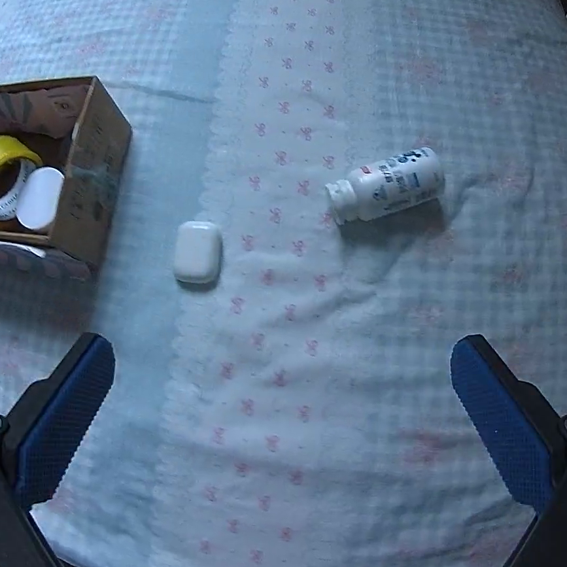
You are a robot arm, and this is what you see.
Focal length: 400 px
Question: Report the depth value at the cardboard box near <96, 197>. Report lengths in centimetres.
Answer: roughly 35.0 centimetres

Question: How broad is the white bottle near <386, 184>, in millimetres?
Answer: roughly 47 millimetres

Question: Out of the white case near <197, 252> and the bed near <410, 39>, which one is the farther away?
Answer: the bed

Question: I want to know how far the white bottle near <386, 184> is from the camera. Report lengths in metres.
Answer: roughly 0.330 metres

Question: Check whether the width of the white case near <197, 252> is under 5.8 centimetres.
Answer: yes

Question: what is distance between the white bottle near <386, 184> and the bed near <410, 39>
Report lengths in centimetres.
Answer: roughly 22.1 centimetres

